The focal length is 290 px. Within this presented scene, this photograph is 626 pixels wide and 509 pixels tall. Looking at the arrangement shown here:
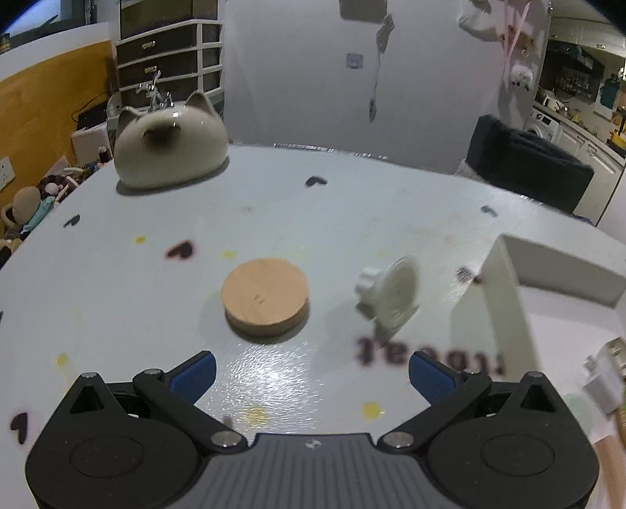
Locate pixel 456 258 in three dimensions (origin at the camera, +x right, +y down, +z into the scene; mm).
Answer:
(152, -29, 283)

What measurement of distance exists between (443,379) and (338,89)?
1.017 metres

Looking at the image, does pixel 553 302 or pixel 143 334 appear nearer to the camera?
pixel 143 334

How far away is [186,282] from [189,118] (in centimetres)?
22.8

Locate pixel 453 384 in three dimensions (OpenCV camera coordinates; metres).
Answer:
(0.052, 0.036, 0.094)

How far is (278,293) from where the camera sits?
0.217 meters

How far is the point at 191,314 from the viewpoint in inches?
8.60

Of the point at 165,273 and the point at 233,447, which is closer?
the point at 233,447

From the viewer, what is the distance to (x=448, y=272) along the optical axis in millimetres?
268

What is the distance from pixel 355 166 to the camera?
1.347ft

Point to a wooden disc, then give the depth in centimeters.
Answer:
(265,300), 21.2 centimeters

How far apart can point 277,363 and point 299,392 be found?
2.6 centimetres

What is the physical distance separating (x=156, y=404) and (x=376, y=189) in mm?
359

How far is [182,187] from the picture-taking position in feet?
1.153

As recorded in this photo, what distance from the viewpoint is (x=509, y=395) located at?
0.076 m

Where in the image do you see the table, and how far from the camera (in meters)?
(117, 313), 0.211 meters

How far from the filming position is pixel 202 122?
0.322 m

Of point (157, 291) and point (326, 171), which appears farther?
point (326, 171)

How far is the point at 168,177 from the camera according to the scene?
33.7cm
